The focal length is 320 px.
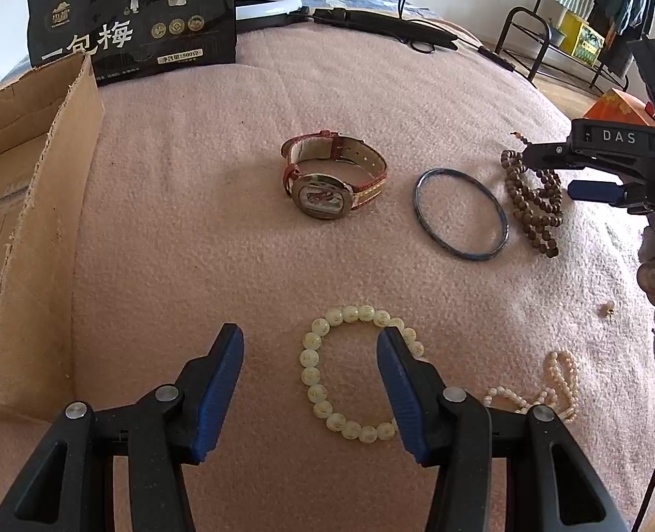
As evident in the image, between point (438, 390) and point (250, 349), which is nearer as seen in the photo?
point (438, 390)

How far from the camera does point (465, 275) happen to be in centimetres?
16.6

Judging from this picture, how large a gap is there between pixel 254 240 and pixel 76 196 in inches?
4.48

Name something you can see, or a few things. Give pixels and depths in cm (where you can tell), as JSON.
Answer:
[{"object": "pale bead bracelet", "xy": [348, 375]}, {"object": "small pearl strand", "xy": [549, 391]}, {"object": "brown wooden bead string", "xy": [534, 205]}, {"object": "red-strapped watch", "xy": [332, 179], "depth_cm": 15.6}, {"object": "black snack bag", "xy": [136, 3], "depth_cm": 18.5}, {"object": "small earring", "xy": [609, 308]}]

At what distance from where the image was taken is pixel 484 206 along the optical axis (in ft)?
0.641

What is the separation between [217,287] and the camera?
14.3 cm

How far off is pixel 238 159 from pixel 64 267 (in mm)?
123

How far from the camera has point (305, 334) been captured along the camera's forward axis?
0.138 m

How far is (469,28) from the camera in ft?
4.827

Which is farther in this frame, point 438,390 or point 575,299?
point 575,299

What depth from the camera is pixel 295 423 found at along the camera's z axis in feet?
0.389

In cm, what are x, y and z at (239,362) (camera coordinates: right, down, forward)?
(-3.2, 3.6, 11.0)

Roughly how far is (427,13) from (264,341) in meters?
0.785

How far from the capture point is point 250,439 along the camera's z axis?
0.368 ft

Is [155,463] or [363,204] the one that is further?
[363,204]

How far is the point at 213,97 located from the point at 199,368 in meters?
0.227

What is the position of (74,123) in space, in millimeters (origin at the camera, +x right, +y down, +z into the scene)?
(-149, -83, 130)

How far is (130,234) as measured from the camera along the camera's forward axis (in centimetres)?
15.1
